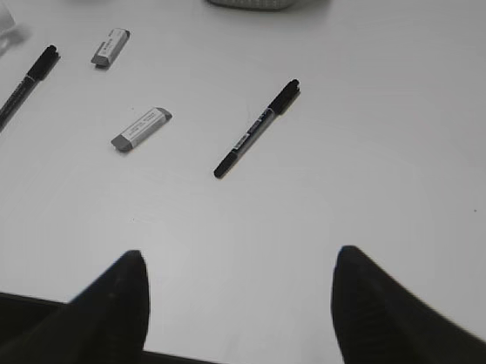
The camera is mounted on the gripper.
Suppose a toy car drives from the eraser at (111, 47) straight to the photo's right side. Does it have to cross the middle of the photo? Yes
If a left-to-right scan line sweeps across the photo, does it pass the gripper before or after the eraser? After
